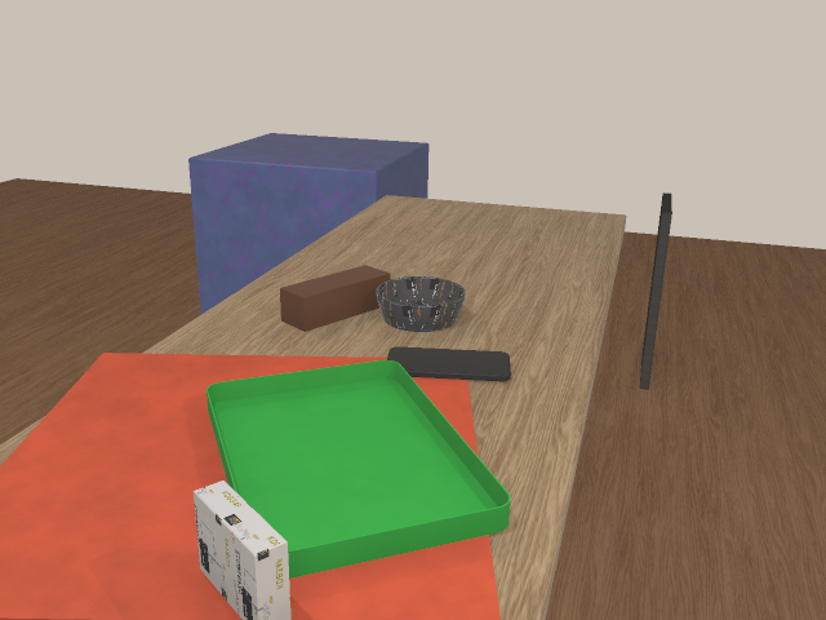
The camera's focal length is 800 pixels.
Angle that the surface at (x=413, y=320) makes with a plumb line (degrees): 17
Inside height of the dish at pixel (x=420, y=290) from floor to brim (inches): 1.3
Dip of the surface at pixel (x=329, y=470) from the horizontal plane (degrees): 0
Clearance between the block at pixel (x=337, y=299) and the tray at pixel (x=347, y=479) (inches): 6.7
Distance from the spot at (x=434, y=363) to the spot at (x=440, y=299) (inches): 8.5
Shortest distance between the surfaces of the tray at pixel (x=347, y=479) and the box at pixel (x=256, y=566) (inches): 0.2
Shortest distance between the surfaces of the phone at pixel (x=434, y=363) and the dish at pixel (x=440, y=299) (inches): 2.7
